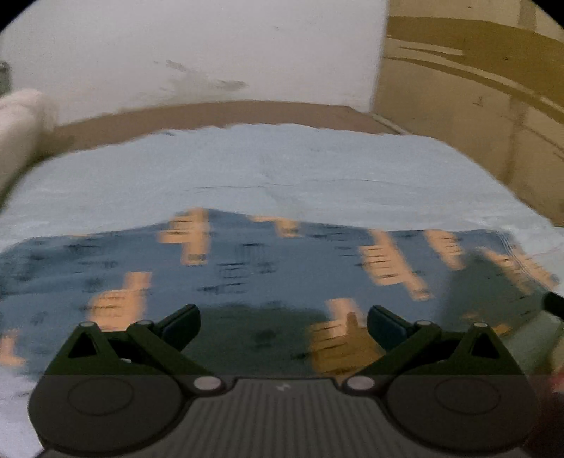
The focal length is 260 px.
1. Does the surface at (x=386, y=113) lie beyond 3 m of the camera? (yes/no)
no
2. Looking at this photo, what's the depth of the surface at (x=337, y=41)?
Maybe 1.061 m.
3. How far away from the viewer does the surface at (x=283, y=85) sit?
The camera is 1.189 m from the surface at (x=283, y=85).
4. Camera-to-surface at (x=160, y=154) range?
It's about 0.438 m away.
